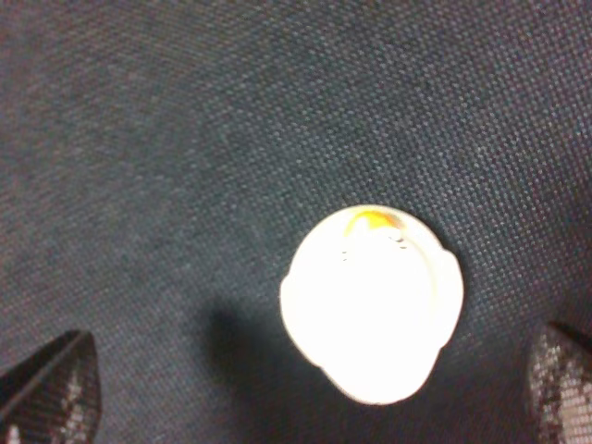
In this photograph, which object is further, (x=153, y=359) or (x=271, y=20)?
(x=153, y=359)

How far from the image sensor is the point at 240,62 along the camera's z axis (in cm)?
15.0

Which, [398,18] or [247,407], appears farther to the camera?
[247,407]

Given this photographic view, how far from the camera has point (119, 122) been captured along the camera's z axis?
0.15 m

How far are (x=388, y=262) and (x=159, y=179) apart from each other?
0.07 metres

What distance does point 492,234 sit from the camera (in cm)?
16.2

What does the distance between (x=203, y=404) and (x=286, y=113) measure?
9.1 centimetres

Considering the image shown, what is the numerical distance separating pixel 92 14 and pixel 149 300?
0.259 ft

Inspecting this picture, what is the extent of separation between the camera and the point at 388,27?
149 mm

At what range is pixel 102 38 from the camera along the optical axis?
14.8 centimetres

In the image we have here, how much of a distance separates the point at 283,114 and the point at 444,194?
0.05m

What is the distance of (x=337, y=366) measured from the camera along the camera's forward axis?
0.15 m

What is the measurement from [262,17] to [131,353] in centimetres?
10.3

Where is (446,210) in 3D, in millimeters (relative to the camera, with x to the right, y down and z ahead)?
(42, -4, 160)

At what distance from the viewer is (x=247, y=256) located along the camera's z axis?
0.532 ft

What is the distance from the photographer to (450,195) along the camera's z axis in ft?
0.52

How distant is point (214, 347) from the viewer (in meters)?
0.17

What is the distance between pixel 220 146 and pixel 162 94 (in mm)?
20

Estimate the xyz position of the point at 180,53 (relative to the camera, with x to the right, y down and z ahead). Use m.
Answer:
(-0.031, -0.045, 0.149)

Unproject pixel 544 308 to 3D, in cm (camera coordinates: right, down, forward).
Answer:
(7.2, 2.5, 16.7)

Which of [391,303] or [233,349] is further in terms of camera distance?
[233,349]
